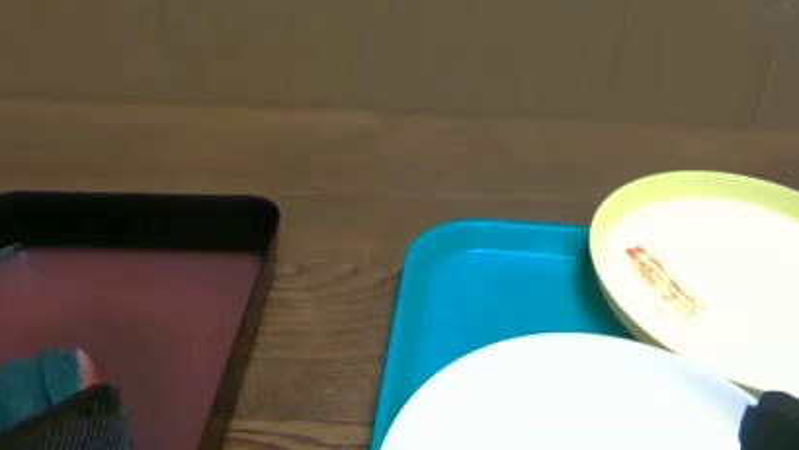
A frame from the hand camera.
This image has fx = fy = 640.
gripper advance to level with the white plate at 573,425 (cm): 14.4
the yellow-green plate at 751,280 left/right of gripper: right
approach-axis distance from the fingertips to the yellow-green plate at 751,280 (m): 0.255
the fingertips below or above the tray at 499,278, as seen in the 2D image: below
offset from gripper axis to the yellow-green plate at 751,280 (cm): right 19.2, then down 14.5
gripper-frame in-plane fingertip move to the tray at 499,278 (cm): right 3.8, then down 14.7
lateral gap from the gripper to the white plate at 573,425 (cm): right 6.3
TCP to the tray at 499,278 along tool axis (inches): 10.3
